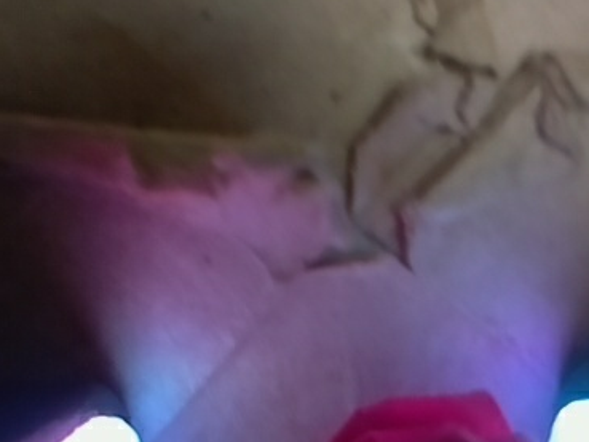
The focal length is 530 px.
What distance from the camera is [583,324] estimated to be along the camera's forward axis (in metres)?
0.057

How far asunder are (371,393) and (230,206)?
27 millimetres

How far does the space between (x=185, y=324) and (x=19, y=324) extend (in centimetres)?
1.9

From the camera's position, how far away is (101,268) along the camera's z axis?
0.057 m

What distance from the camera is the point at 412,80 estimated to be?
52 millimetres

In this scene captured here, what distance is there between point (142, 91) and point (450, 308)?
0.040 metres

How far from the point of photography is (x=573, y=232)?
2.15 inches

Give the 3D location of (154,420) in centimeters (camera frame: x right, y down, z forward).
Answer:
(-1.7, 2.3, 6.2)

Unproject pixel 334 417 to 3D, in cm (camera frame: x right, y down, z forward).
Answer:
(0.5, 2.3, 6.0)

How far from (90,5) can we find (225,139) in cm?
1.8

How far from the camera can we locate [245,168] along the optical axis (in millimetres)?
54

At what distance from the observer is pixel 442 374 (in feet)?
0.192

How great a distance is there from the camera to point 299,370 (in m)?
0.059

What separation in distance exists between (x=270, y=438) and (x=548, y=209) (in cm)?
4.1

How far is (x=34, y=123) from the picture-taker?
0.053m

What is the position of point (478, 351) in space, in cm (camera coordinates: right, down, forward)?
(2.1, 1.5, 5.8)

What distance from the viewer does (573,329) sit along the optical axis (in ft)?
0.188

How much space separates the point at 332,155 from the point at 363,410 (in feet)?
0.097
